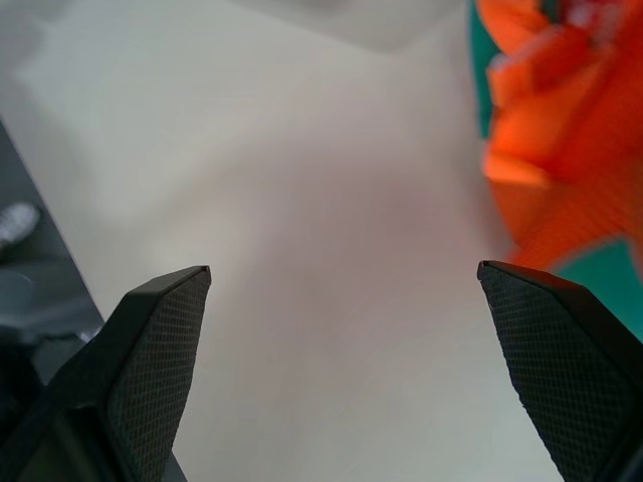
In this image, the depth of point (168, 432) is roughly 7.3 centimetres.
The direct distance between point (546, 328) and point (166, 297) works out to 7.2 centimetres.
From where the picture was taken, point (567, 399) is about 6.8 centimetres away.
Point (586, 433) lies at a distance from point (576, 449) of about 0.4 centimetres.
